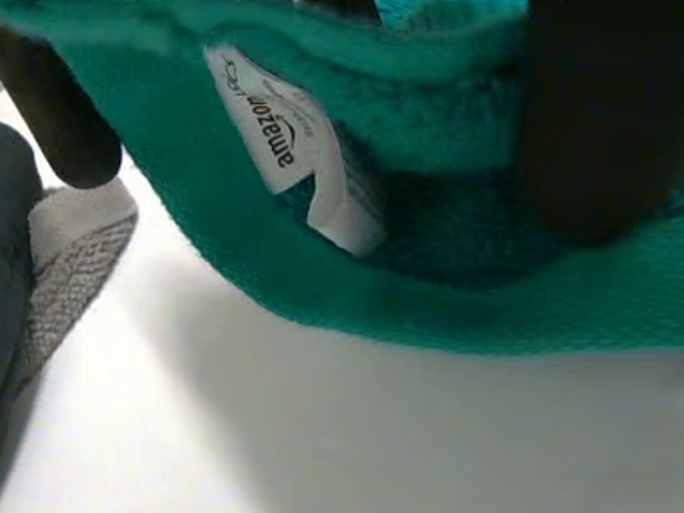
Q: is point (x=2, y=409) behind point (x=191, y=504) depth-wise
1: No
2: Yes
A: 2
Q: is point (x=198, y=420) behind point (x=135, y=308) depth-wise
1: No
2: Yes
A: 1
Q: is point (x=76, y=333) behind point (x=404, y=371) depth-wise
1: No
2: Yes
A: 2
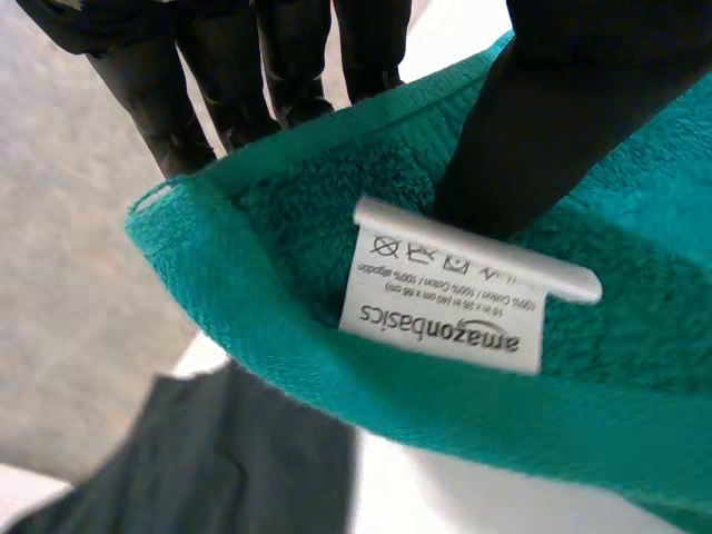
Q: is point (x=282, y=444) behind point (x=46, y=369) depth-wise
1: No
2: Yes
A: 1
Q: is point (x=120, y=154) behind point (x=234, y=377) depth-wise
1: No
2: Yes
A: 2
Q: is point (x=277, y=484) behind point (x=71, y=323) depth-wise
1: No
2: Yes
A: 1
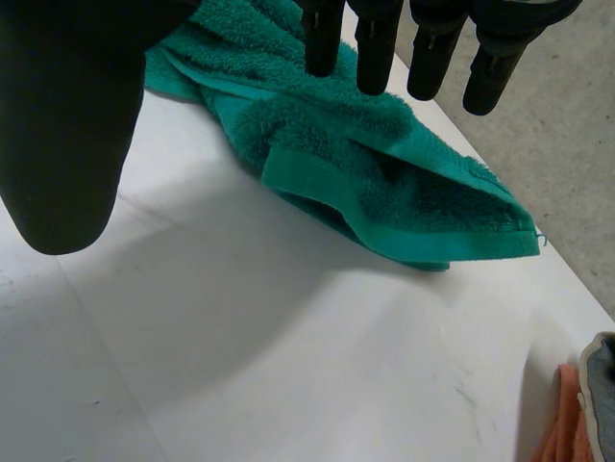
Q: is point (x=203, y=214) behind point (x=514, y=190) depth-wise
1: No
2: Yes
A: 1
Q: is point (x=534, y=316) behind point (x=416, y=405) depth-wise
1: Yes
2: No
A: 1
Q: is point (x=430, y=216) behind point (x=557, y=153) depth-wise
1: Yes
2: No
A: 2
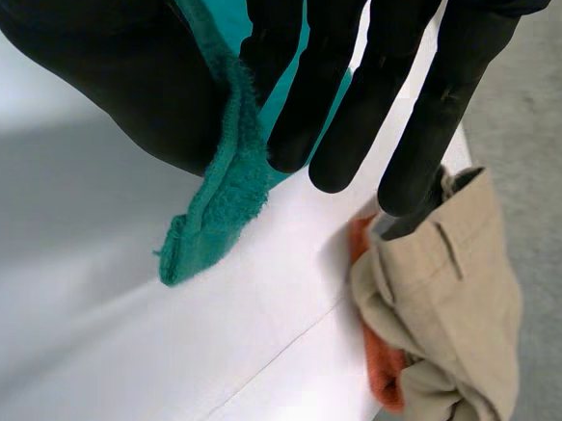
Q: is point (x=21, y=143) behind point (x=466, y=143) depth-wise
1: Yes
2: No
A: 2
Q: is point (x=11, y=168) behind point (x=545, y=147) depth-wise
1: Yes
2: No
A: 2
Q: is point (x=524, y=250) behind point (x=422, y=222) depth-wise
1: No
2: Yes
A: 2
